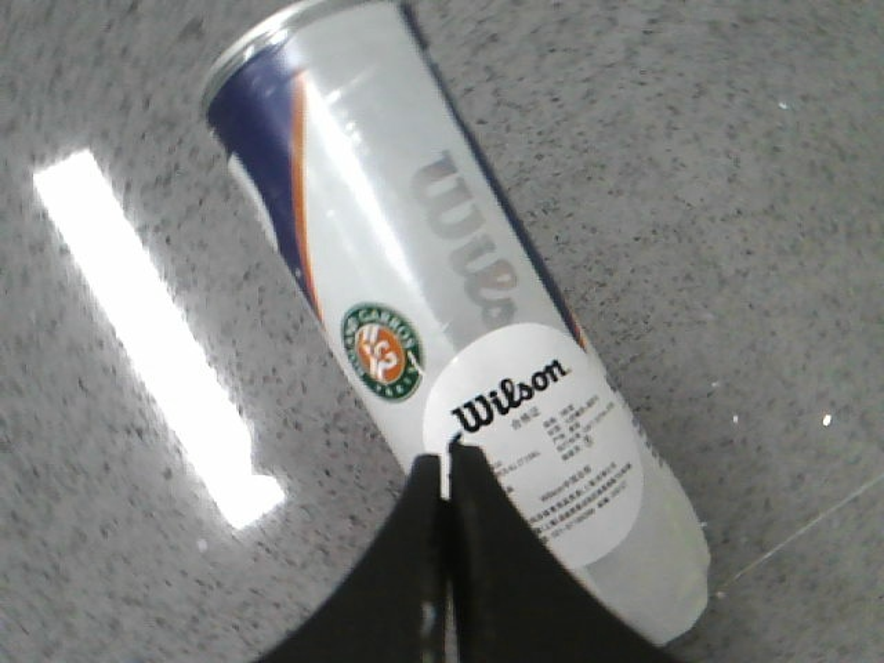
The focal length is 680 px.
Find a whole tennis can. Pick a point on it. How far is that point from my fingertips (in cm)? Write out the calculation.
Where the fingertips would meet: at (454, 502), depth ≈ 11.7 cm
Whole tennis can: at (452, 332), depth ≈ 18.0 cm
Forward = object depth - fingertip depth = 18.0 - 11.7 = 6.3 cm
Right of the fingertips ≈ 0.1 cm
Down from the fingertips ≈ -2.8 cm
Distance = √(forward² + right² + down²) = √(6.3² + 0.1² + (-2.8)²) = 6.9 cm
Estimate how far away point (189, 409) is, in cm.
24.8
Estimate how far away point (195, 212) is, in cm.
25.3
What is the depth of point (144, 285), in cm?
24.8
